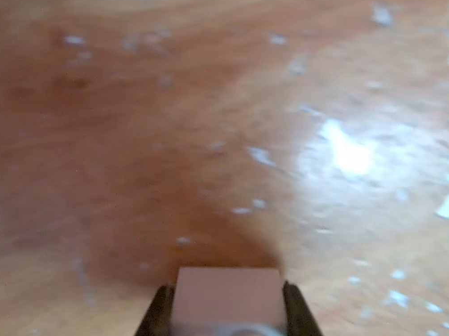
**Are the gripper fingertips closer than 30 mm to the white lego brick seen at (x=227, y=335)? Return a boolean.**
true

